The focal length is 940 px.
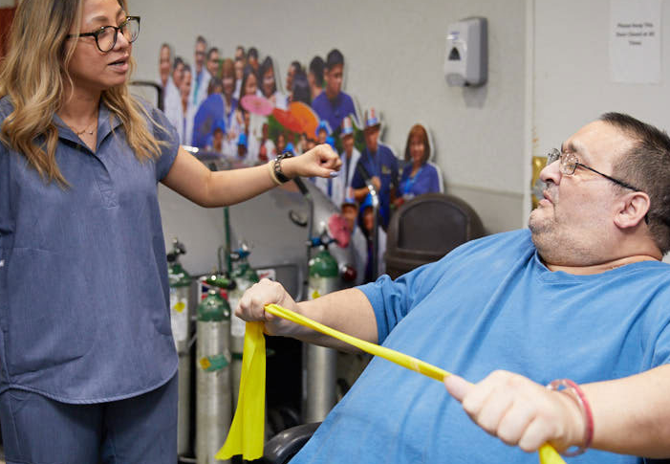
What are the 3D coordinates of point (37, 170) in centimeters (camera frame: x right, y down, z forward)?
(-64, -13, 202)

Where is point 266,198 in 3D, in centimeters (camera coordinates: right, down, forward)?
(-29, -14, 397)

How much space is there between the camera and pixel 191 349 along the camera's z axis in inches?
145

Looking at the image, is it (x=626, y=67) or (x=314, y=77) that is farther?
(x=314, y=77)

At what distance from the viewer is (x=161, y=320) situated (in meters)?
2.16

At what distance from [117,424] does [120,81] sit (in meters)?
0.78

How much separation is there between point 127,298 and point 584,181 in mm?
1012

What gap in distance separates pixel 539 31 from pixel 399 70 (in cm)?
86

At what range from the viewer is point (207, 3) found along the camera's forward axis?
225 inches

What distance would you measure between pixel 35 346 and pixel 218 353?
57.5 inches

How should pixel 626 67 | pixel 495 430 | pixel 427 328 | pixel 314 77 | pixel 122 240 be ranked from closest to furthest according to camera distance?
pixel 495 430
pixel 427 328
pixel 122 240
pixel 626 67
pixel 314 77

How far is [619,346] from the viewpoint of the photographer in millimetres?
1493

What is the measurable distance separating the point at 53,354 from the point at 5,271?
211mm

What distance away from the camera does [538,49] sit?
3.69 meters

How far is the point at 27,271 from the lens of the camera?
2.03 m

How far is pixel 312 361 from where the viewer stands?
3665 millimetres

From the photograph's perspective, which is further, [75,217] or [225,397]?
[225,397]

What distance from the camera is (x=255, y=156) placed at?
5310mm

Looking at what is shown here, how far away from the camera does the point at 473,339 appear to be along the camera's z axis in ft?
5.48

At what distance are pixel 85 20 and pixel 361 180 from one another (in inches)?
102

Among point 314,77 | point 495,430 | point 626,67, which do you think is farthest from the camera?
point 314,77

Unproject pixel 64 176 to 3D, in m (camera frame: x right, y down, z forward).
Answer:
(-0.59, -0.12, 2.05)
